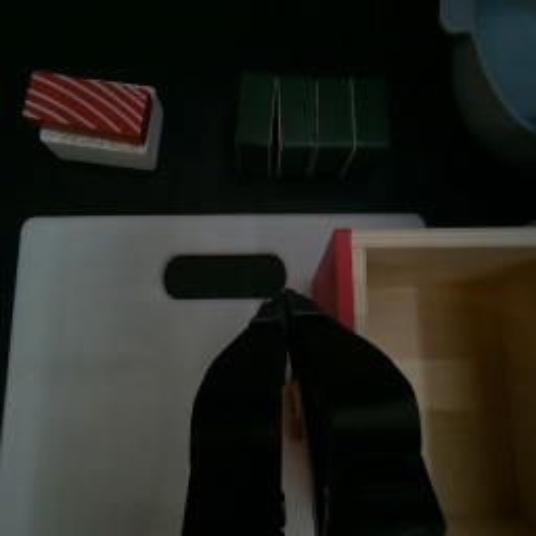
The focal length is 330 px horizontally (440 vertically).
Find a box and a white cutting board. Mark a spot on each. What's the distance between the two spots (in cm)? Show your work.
Box: at (296, 107), depth ≈ 19.5 cm
White cutting board: at (107, 369), depth ≈ 20.2 cm
Offset in the image plane ≈ 16.6 cm
Depth offset = 20.2 - 19.5 = 0.7 cm
Straight-line distance = sqrt(offset in the image plane^2 + depth offset^2) = sqrt(16.6^2 + 0.7^2) = 16.6 cm
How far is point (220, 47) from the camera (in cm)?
23.9
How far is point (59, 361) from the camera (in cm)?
20.3
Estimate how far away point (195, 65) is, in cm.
23.6
